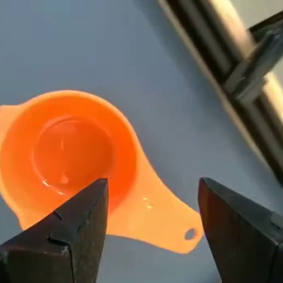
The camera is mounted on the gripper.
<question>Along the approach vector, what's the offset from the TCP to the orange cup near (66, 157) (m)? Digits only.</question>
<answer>0.101</answer>
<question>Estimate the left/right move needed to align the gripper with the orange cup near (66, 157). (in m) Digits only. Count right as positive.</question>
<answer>-0.064</answer>
